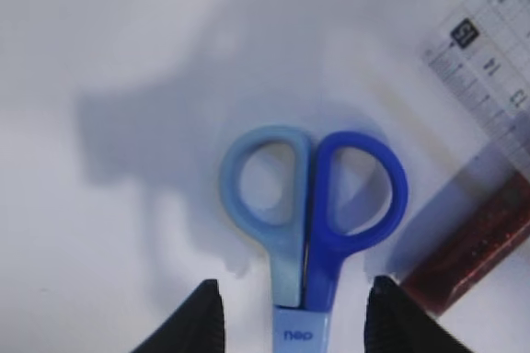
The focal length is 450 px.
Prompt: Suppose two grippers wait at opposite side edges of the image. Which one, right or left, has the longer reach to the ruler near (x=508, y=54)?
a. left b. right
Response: a. left

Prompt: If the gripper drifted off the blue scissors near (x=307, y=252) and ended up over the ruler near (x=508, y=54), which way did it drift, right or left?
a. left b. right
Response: b. right

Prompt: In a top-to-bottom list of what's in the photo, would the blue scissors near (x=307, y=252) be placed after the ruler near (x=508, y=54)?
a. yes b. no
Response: a. yes

